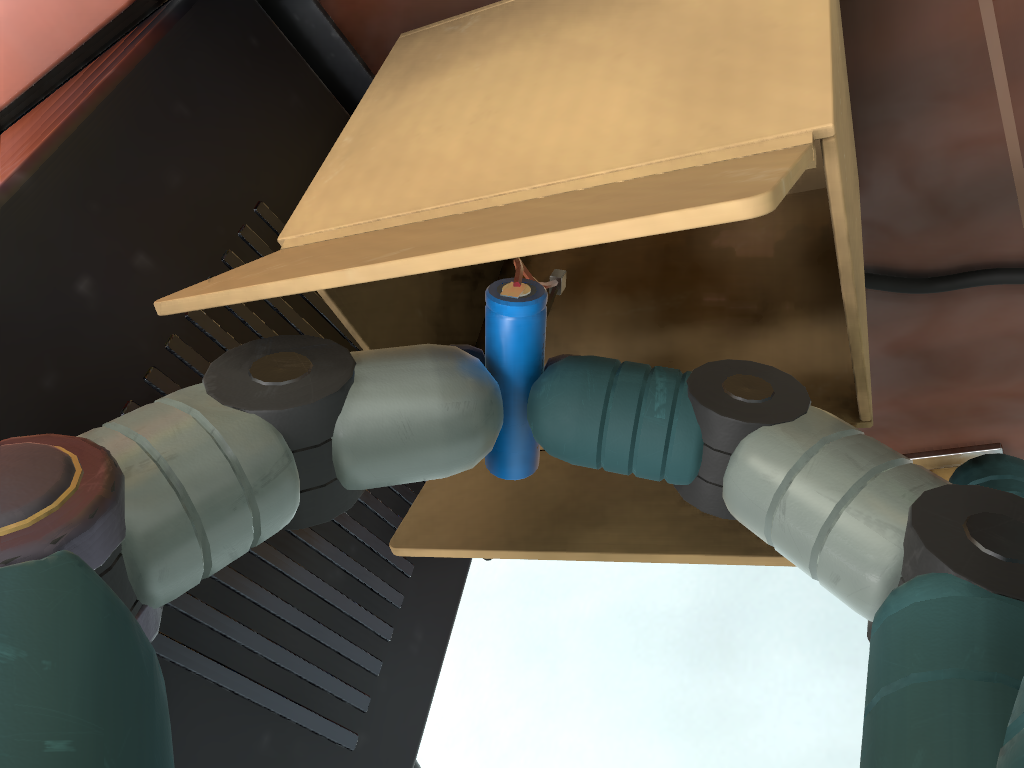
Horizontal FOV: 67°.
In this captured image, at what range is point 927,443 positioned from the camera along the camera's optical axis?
36.8cm

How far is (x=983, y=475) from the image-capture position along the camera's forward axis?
0.675 feet

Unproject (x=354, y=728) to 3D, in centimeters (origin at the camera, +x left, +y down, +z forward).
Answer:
(4.7, 10.2, 23.0)

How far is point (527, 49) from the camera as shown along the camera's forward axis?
21.5cm

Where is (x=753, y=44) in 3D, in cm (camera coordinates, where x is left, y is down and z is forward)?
(-5.3, -7.4, 17.0)

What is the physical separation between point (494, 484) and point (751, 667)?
75.5 centimetres

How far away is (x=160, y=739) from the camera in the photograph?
0.340 ft

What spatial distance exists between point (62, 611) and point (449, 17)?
0.216 m

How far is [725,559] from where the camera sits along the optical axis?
0.180 meters

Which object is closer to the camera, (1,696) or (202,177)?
(1,696)

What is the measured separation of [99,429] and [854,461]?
13.9 centimetres

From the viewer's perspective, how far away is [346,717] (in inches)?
8.99

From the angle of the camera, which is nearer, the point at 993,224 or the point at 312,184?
the point at 312,184

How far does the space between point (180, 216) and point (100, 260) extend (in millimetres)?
28

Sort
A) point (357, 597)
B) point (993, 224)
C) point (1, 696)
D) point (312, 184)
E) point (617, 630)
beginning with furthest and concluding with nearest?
point (617, 630) > point (993, 224) > point (357, 597) > point (312, 184) > point (1, 696)

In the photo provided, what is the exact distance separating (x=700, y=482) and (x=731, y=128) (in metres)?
0.073

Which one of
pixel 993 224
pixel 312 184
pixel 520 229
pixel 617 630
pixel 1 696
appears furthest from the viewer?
pixel 617 630

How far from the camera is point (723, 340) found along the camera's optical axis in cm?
24.3

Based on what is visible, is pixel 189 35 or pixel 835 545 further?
pixel 189 35

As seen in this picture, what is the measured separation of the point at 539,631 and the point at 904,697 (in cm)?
100.3

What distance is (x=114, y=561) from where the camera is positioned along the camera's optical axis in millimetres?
129

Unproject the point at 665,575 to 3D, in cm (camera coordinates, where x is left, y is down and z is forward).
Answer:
(-19.9, 24.9, 101.0)

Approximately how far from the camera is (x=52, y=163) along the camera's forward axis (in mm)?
186
